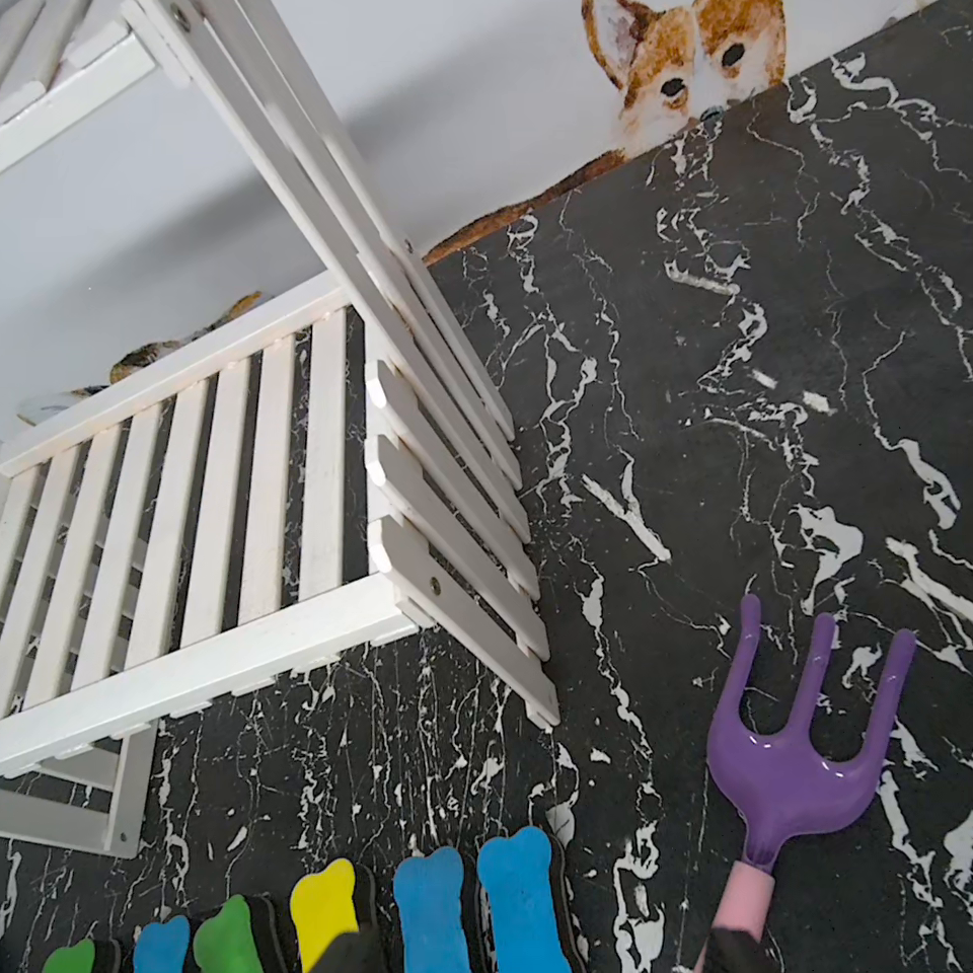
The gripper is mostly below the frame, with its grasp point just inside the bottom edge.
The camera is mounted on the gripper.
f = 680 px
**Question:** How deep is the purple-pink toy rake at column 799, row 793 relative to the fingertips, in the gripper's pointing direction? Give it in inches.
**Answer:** 6.2 in

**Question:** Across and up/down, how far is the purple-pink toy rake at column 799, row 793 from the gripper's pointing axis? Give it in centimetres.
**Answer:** right: 10.7 cm, down: 11.8 cm

